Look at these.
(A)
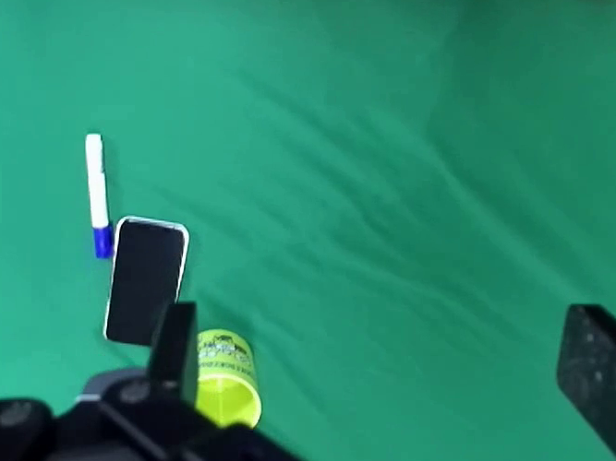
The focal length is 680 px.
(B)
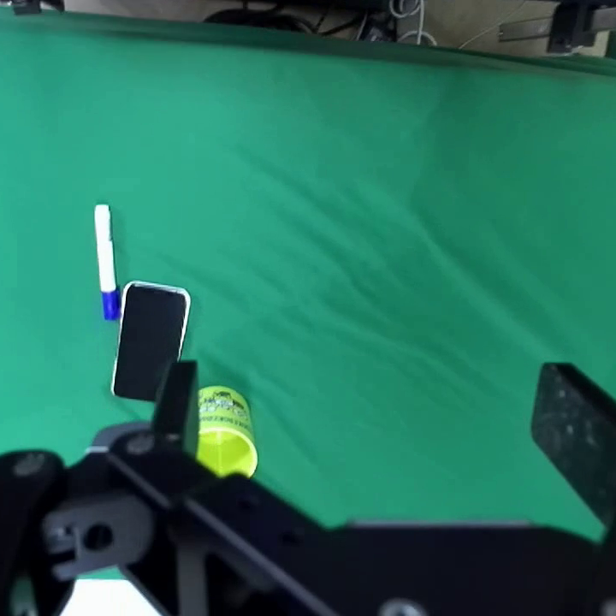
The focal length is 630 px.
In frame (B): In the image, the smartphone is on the left.
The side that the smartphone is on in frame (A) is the left.
